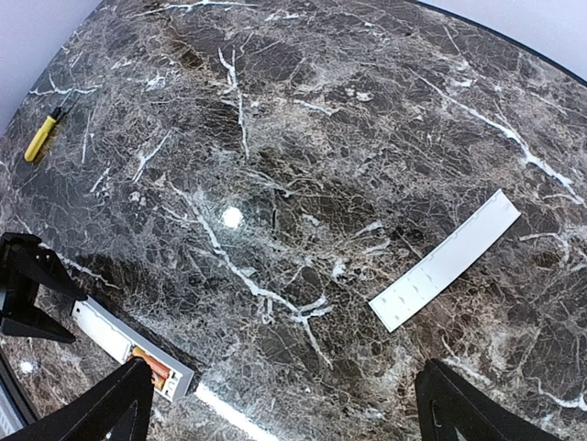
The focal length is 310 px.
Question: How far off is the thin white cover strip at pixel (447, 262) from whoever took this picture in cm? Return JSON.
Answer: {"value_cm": 22.2}

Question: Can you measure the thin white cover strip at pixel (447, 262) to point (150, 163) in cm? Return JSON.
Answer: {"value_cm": 30.5}

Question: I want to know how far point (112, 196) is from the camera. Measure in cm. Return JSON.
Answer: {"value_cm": 32.2}

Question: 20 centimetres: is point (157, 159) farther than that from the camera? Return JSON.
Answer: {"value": true}

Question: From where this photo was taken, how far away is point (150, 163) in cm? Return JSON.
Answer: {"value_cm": 31.9}

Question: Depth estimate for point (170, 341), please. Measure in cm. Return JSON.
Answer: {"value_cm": 26.1}

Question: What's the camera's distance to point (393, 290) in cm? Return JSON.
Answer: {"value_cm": 22.8}

